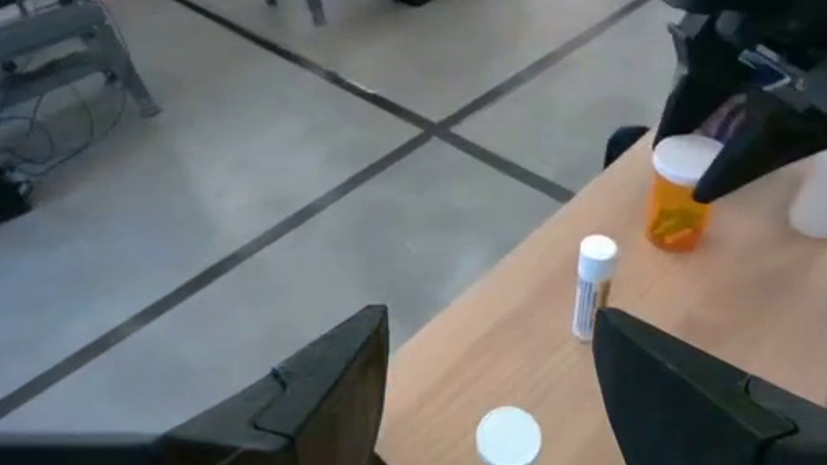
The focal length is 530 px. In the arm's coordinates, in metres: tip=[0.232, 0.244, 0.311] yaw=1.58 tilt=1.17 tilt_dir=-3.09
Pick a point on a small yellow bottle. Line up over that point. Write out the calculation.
Small yellow bottle: pixel (509, 456)
Going straight down, the gripper lands: below the picture
Error right in the picture ≈ -0.001 m
Error up in the picture ≈ 0.028 m
Picture right, in the arm's axes = (cos(yaw), sin(yaw)) = (cos(1.58), sin(1.58)) = (-0.009, 1.000)
Picture up, in the arm's axes = (-sin(yaw), cos(yaw)) = (-1.000, -0.009)
Move = error right · picture right + error up · picture up = -0.001 · (-0.009, 1.000) + 0.028 · (-1.000, -0.009) = (-0.028, -0.001) m
New position = tip + move = (0.232, 0.244) + (-0.028, -0.001) = (0.204, 0.243) m
Distance to move = √((-0.028)² + (-0.001)²) = 0.028 m
Lined up to begin with (within 0.02 m)? 0.028 ≥ 0.02, so no
